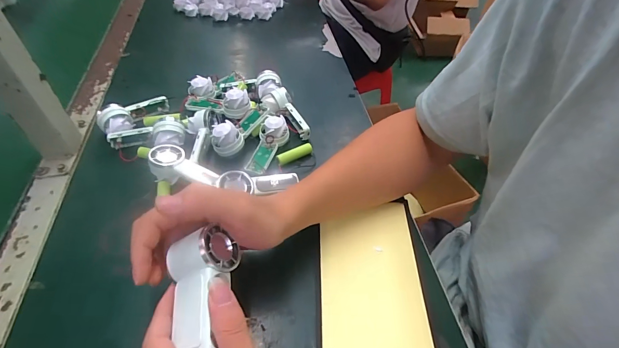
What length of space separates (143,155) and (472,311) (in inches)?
16.73

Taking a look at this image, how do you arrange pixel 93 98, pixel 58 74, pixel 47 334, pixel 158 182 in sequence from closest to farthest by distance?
pixel 47 334 → pixel 158 182 → pixel 93 98 → pixel 58 74

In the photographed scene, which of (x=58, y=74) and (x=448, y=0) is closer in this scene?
(x=58, y=74)

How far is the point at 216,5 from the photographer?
0.687 metres

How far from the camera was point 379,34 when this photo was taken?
950 millimetres

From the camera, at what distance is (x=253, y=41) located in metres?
0.650

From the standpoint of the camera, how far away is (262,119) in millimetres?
450

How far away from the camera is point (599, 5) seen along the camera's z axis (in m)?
0.193

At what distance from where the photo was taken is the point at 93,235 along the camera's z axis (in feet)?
1.145

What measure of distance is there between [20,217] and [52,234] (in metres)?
0.049

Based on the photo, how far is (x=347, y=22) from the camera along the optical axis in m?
0.933

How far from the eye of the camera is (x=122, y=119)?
0.432 meters

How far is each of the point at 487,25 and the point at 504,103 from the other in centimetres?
7.4

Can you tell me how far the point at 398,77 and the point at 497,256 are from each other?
163.5 centimetres

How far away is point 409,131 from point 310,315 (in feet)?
0.737

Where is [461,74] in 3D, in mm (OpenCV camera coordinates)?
(142, -94, 311)

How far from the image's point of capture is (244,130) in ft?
1.474

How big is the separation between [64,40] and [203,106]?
4.077 ft

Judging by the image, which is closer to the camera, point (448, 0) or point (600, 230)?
point (600, 230)

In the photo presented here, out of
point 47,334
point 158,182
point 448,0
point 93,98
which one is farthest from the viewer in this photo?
point 448,0

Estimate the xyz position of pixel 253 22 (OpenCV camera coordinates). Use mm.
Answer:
(-114, -312, 685)

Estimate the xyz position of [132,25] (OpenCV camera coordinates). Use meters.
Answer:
(-0.349, -0.293, 0.659)

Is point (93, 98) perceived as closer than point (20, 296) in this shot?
No
